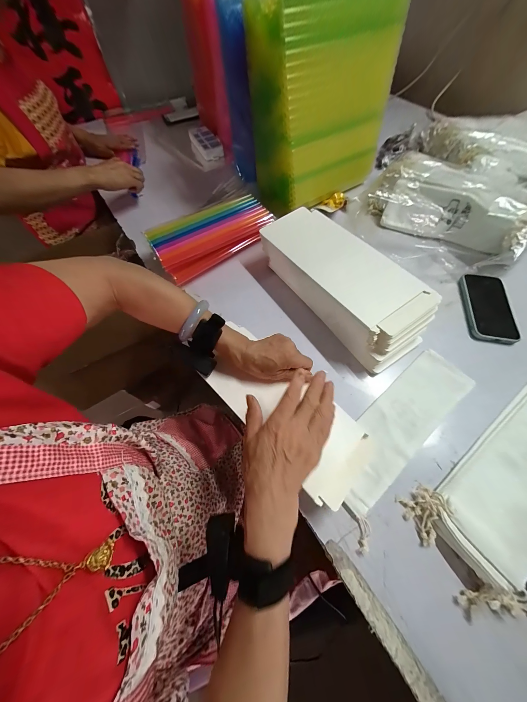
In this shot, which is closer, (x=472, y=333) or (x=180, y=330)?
(x=180, y=330)

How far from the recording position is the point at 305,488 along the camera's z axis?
28.3cm

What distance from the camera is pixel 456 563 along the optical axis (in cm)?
29.1

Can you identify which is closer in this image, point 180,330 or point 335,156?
point 180,330

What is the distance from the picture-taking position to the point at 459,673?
0.248 meters

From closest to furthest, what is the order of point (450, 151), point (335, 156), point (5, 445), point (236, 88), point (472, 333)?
point (5, 445), point (472, 333), point (335, 156), point (450, 151), point (236, 88)

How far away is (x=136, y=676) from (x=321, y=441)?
22.5cm

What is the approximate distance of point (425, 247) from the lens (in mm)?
535

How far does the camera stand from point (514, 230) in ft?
1.456

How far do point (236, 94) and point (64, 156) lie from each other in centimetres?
54.3

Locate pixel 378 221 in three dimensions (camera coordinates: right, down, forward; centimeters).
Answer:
(30.4, -34.3, 61.2)

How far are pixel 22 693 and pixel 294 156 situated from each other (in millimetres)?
742

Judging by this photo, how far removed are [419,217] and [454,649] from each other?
68.9cm

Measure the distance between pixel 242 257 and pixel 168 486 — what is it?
0.483 m

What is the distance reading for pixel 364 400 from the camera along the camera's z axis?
1.268 feet

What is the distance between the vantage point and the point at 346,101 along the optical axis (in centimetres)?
49.0

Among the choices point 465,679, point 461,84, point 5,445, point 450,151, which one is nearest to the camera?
point 5,445

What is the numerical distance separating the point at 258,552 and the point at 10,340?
282mm

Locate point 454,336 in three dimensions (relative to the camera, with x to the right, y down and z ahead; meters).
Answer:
(0.359, -0.027, 0.436)

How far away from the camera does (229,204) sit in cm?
53.0

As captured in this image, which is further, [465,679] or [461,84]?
[461,84]

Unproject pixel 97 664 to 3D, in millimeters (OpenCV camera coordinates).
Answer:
(-108, 204, 151)

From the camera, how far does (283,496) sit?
0.757 ft
